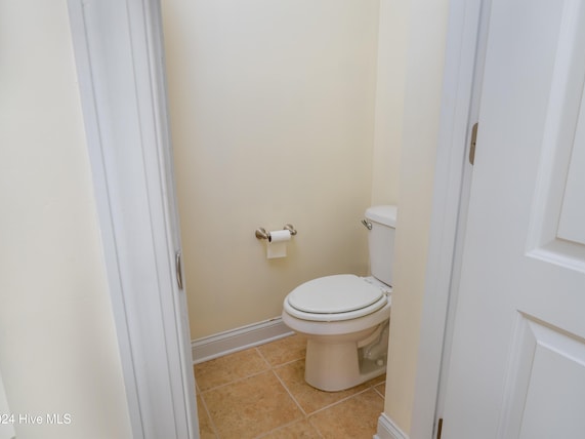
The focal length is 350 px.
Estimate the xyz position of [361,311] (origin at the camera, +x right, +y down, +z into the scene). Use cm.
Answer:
(29, 39, 146)

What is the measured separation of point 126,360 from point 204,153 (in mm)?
1209

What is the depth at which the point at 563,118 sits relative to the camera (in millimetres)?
585

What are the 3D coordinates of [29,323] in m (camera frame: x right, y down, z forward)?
(-0.38, 0.15, 0.52)

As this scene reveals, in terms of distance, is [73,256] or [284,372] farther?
[284,372]

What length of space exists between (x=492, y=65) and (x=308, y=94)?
1207 mm

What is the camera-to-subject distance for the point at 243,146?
67.1 inches

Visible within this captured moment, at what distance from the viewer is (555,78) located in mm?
583

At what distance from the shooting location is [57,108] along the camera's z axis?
0.47 metres

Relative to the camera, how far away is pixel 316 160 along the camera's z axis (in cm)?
190

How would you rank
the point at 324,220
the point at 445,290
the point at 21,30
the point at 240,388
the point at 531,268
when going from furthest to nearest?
the point at 324,220
the point at 240,388
the point at 445,290
the point at 531,268
the point at 21,30

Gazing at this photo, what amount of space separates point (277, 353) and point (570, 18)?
1.79 metres

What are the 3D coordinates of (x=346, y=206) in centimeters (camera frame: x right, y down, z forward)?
(32, -8, 204)

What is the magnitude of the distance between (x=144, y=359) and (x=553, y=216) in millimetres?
753

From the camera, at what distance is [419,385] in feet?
3.37

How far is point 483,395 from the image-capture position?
2.60 ft

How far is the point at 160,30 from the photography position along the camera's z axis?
51 centimetres

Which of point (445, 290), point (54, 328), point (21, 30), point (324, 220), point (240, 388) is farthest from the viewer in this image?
point (324, 220)

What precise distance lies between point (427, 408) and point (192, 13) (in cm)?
172

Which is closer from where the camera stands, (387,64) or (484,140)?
(484,140)

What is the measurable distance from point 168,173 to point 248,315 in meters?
1.49

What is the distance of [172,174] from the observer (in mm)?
594

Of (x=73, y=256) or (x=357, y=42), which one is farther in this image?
(x=357, y=42)
